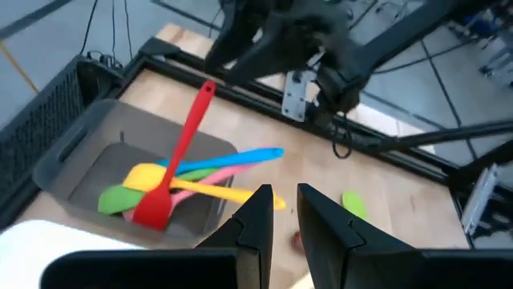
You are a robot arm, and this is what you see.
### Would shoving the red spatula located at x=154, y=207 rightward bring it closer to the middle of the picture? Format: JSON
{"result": "yes"}

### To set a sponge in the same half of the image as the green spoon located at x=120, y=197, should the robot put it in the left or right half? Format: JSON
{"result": "left"}

